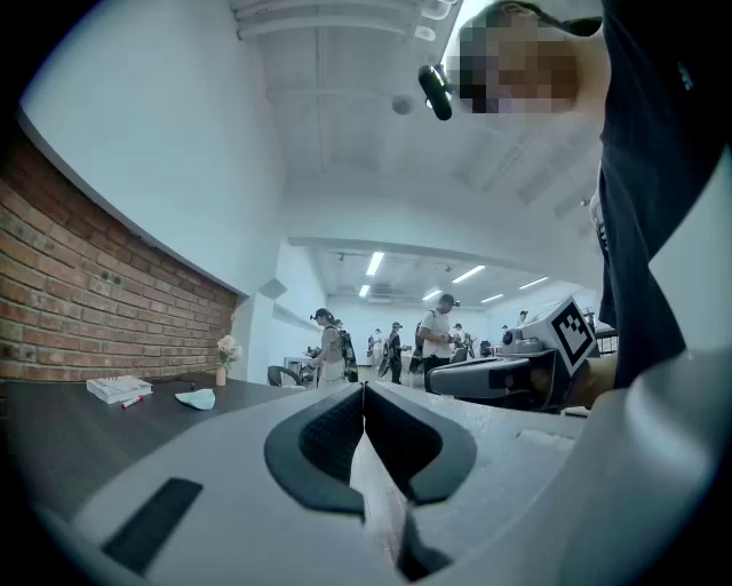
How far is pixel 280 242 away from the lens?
1588 millimetres

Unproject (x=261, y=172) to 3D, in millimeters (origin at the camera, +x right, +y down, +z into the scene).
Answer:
(-969, -1152, 1280)

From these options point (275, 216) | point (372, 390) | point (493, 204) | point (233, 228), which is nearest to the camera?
point (372, 390)

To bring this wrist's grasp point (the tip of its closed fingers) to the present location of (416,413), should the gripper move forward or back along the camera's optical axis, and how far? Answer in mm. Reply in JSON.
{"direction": "back", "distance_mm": 45}

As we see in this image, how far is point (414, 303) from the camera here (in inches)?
205.75

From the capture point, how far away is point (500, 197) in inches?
88.80

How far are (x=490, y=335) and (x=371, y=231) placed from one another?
16.103ft

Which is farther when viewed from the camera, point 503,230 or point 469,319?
point 469,319

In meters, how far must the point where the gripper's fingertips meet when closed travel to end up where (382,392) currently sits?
0.017

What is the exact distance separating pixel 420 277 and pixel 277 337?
3760mm

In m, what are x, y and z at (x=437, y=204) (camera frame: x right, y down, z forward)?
(0.964, -1.188, 2.021)

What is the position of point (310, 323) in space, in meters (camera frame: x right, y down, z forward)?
(-1.255, 0.680, 3.898)

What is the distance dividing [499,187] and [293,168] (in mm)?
3217

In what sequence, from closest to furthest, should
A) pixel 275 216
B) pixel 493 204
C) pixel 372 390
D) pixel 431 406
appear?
pixel 431 406
pixel 372 390
pixel 275 216
pixel 493 204

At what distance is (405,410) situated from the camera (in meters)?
0.070

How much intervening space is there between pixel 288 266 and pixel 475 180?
9.646 ft

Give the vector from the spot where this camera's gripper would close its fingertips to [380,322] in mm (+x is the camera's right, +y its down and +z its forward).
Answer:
(462, 767, 4888)

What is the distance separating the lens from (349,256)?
385.3 cm

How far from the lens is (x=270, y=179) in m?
1.476

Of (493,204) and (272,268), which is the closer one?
(272,268)

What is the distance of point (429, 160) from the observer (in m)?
1.928

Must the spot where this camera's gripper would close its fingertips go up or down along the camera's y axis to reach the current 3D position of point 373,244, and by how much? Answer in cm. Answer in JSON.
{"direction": "up", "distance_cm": 60.8}

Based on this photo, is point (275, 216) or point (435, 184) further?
point (435, 184)

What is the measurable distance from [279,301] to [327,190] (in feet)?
4.987

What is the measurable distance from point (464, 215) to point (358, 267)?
8.896 feet

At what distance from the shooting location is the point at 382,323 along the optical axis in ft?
16.370

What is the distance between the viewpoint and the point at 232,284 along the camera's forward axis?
3.767 ft
